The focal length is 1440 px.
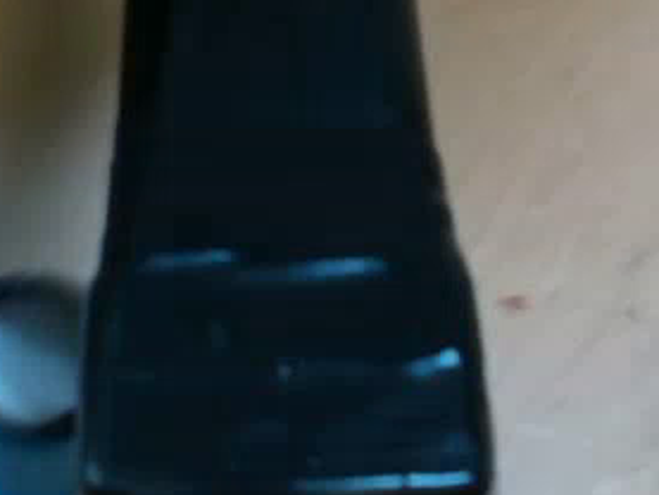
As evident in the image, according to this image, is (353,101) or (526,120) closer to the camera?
(353,101)

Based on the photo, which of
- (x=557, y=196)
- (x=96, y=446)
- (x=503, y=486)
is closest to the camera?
(x=96, y=446)

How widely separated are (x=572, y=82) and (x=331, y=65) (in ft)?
0.642

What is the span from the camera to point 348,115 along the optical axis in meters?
0.102

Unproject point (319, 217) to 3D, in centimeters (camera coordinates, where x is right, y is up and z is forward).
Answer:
(-0.1, 0.2, 9.8)

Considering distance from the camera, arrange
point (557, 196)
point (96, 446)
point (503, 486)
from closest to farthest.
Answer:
1. point (96, 446)
2. point (503, 486)
3. point (557, 196)

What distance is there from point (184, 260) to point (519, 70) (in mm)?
206

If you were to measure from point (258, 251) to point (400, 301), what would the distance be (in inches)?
0.39

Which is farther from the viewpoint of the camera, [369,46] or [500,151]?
[500,151]

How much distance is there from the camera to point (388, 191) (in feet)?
0.326

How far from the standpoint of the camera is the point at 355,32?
4.17 inches

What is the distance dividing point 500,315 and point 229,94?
174mm

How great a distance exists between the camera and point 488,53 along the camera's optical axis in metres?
0.293

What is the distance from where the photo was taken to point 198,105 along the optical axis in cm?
10.1

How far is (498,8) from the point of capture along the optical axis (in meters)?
0.298

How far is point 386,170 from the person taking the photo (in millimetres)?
100

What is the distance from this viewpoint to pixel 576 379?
0.877 feet

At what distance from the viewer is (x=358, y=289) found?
9.5 cm

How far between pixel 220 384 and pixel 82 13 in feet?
0.675

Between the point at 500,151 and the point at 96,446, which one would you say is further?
the point at 500,151

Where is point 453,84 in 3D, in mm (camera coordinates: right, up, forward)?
(24, 32, 289)

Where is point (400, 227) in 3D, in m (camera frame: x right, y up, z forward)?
(0.005, 0.001, 0.098)
